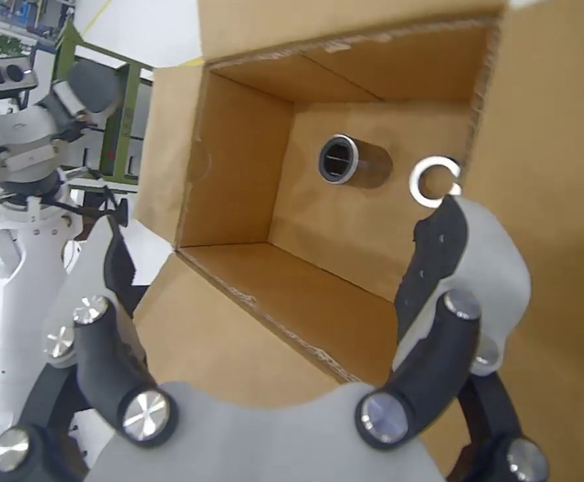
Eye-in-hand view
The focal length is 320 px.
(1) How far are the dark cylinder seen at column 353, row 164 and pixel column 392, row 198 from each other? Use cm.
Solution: The distance is about 7.4 cm.
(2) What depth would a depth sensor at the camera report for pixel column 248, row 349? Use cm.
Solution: Looks like 27.2 cm.
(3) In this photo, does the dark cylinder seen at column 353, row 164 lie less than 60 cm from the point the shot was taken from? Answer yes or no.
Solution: yes
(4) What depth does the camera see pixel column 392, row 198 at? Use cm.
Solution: 35.0 cm from the camera.
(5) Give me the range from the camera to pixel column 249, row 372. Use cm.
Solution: Close to 26.2 cm.
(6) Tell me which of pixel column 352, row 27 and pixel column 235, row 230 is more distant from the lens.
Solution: Pixel column 235, row 230, by depth.
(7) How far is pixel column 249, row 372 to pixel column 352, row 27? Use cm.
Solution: Close to 26.8 cm.
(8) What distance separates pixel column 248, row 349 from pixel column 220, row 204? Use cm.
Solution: Close to 20.8 cm.
